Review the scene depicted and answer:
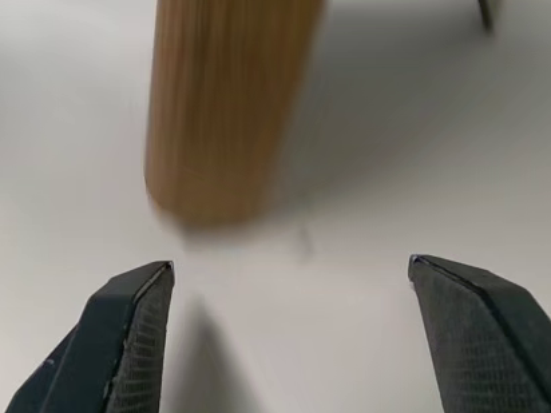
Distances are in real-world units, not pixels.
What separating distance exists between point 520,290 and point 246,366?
5.2cm

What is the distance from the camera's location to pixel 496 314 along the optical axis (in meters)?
0.071

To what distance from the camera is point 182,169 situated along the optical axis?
0.125m

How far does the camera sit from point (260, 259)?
11.9 centimetres

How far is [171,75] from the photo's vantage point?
111 millimetres

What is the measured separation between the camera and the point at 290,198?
0.130m

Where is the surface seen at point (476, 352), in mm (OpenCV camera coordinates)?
(29, 21, 76)

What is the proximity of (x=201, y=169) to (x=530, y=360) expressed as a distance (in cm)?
8.1

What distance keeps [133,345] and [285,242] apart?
57mm

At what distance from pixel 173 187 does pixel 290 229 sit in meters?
0.031

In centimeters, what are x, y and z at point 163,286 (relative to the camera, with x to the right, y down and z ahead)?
(-2.1, 1.5, 9.9)

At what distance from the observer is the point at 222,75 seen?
4.21 inches

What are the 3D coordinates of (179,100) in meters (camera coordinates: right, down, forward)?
(-0.021, -0.023, 0.113)

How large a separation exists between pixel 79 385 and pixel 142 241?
6.9cm

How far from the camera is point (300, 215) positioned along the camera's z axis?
5.01 inches

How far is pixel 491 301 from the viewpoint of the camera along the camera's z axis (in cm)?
7.4

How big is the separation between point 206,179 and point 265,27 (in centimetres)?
3.9

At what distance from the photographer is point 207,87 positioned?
109mm
